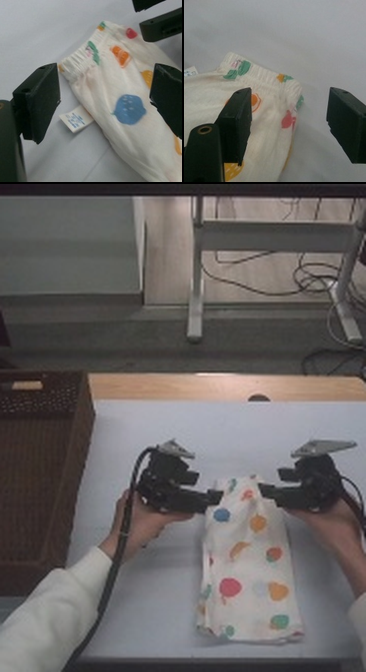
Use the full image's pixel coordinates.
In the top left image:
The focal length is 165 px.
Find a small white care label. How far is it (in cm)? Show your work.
Position in the image: (75, 120)
Opposite edges: (66, 125), (86, 112)
Apparent size = sqrt((86 - 66)^2 + (125 - 112)^2) = 24 px
True size ≈ 2.4 cm
Distance from the camera = focal length * true size / apparent size = 165 * 2.4 / 24 = 16.5 cm
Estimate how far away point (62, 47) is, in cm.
18.8
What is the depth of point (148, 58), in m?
0.202
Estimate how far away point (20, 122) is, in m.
0.075
